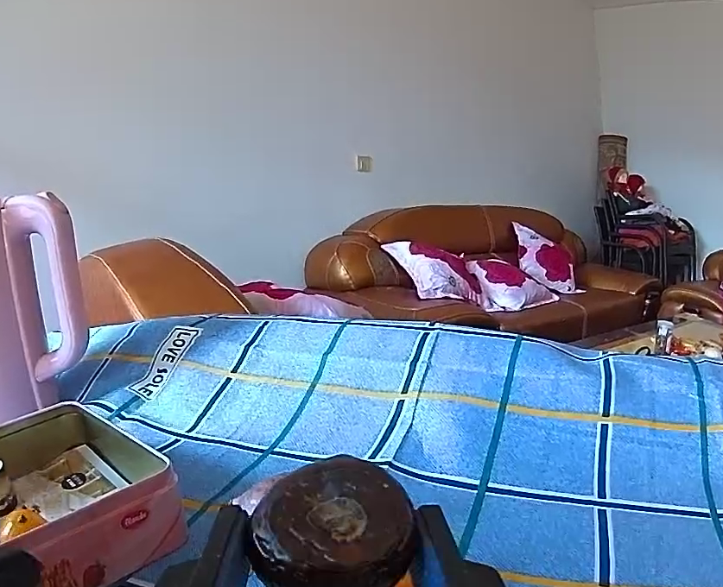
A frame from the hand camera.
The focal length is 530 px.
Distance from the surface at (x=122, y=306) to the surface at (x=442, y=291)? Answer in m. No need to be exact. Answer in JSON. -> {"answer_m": 1.46}
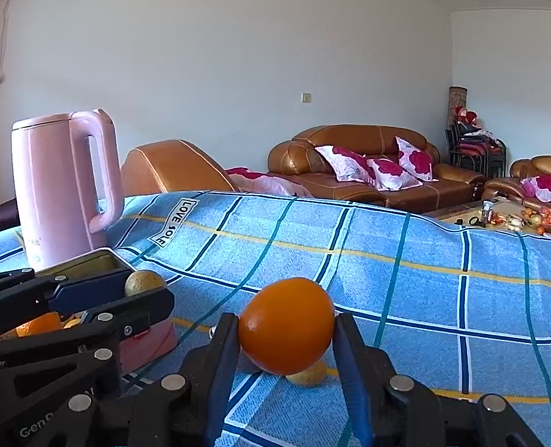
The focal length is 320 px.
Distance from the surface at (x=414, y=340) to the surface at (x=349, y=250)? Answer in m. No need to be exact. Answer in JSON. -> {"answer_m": 0.14}
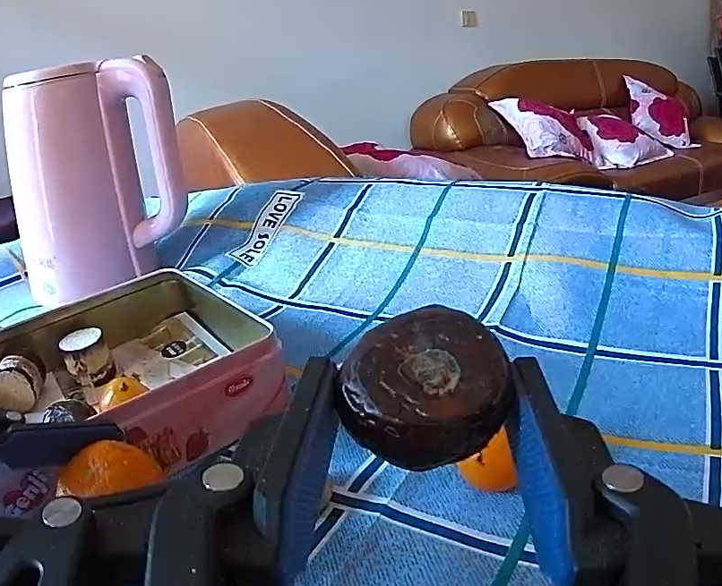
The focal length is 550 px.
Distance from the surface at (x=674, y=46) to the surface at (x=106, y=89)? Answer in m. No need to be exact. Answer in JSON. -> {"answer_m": 4.02}
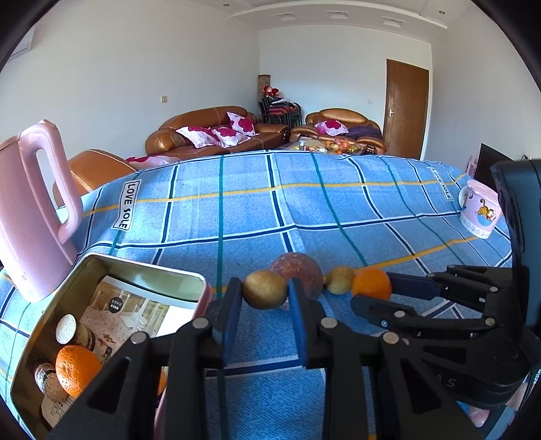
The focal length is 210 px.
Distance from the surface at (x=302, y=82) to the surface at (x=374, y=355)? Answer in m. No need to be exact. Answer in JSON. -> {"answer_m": 4.47}
